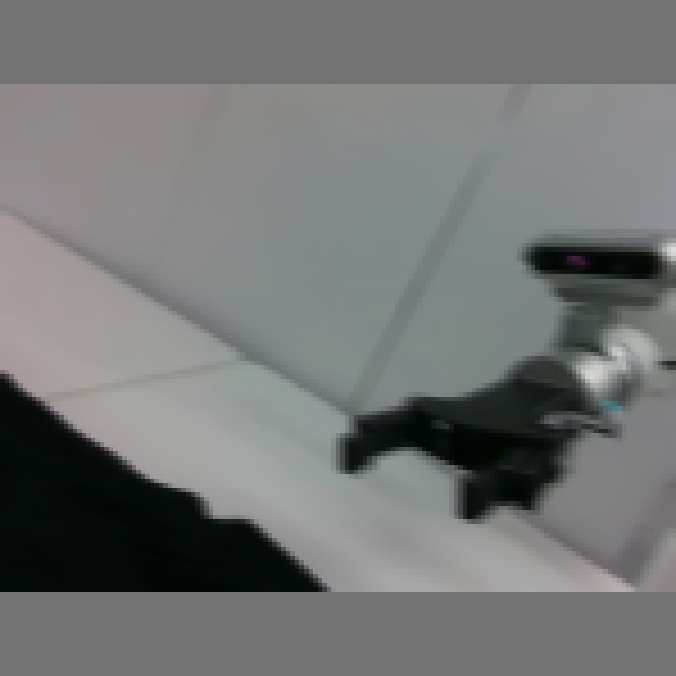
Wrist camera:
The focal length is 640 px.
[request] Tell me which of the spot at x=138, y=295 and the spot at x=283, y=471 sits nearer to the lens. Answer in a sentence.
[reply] From the camera's viewpoint, the closer of the spot at x=138, y=295 and the spot at x=283, y=471 is the spot at x=283, y=471.
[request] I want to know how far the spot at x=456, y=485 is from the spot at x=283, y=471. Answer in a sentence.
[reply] Taking depth into account, the spot at x=456, y=485 and the spot at x=283, y=471 are 29.2 cm apart.
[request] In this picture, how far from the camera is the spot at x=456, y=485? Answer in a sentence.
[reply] The spot at x=456, y=485 sits 82.8 cm from the camera.
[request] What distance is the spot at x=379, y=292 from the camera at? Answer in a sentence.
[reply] Seen from the camera, the spot at x=379, y=292 lies at a depth of 89.3 cm.
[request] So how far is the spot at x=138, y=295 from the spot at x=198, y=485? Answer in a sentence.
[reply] The direct distance between the spot at x=138, y=295 and the spot at x=198, y=485 works out to 48.7 cm.
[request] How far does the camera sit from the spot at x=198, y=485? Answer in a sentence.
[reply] The spot at x=198, y=485 sits 53.4 cm from the camera.
